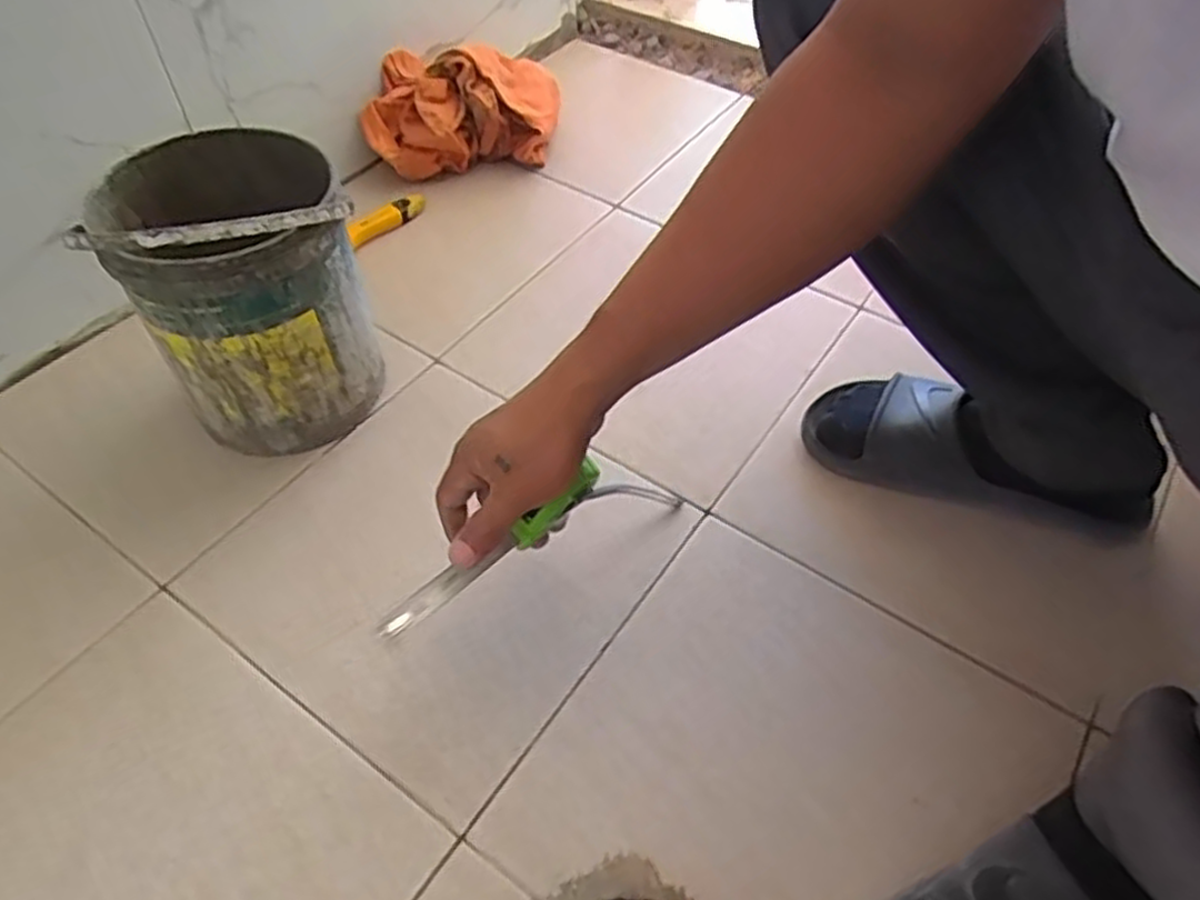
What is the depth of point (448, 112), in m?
0.88
